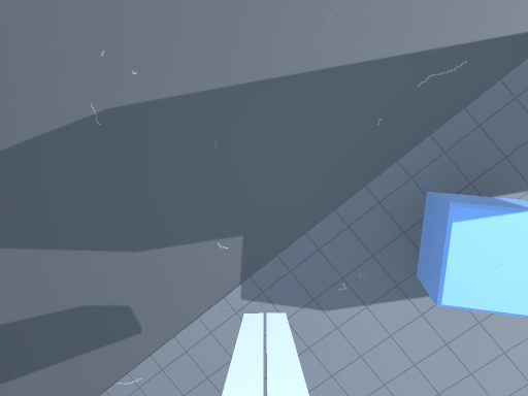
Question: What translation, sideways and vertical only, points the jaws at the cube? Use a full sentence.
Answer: The offset is 6 cm to the right and 3 cm up.

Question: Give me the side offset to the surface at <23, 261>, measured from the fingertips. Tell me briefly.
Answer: Looks like 10 cm to the left.

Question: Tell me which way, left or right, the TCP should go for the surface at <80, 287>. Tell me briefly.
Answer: Left, that's it.

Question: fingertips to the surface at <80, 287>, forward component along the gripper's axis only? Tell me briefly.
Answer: I'd say 4 cm.

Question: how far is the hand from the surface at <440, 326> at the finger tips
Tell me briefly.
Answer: Around 6 cm to the surface at <440, 326>.

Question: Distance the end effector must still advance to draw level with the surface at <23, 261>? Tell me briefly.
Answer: Roughly 5 cm.

